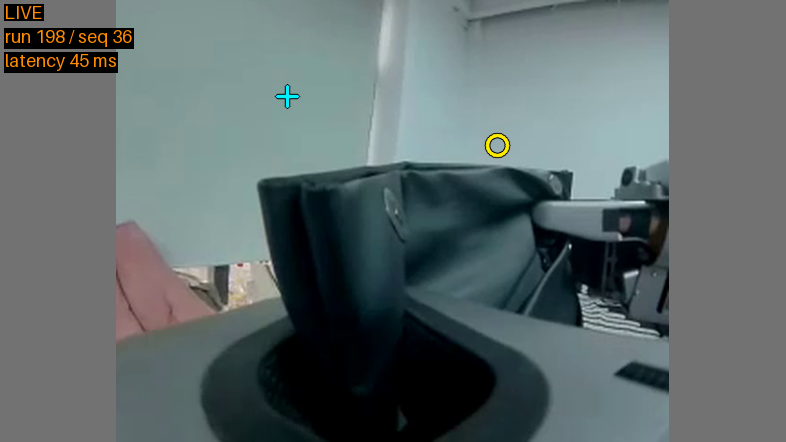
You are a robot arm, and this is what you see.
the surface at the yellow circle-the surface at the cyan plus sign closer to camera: the surface at the cyan plus sign
